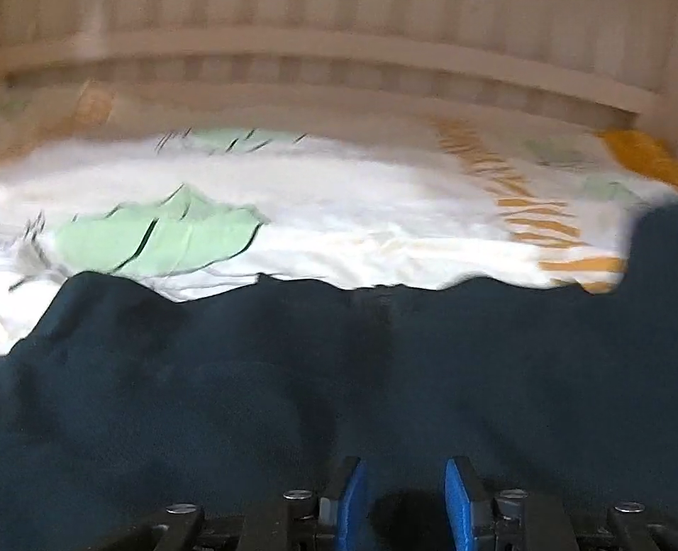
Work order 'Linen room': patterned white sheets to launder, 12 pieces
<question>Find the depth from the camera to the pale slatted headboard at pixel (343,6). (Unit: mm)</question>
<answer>around 1168 millimeters</answer>
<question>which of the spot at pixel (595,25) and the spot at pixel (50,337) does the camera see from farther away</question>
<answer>the spot at pixel (595,25)</answer>
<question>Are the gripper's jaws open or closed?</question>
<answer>Open</answer>
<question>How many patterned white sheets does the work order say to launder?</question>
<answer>The work order says to launder 12 pieces.</answer>
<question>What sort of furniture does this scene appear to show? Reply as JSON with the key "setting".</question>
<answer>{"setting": "bed"}</answer>
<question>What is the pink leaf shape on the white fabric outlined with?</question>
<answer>The leaf is green, with black lines.</answer>
